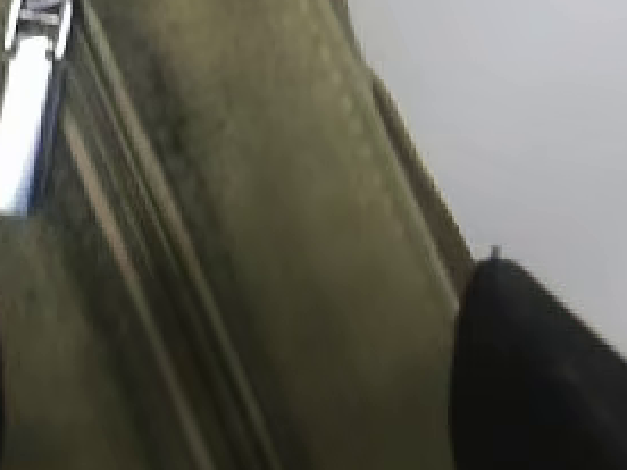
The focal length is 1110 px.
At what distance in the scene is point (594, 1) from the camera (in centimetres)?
35.9

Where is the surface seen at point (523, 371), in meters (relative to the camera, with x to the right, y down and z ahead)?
(0.018, 0.012, 0.101)

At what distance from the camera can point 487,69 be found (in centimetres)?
34.9

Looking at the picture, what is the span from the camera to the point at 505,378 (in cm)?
10.6

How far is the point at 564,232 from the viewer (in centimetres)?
34.4

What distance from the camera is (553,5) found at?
0.356m

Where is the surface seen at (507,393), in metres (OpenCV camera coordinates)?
(0.018, 0.014, 0.106)

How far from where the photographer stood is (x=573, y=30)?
356mm

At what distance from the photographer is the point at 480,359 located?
0.113 metres

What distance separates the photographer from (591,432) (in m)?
0.088

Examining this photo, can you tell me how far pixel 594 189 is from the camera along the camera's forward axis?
0.348 meters
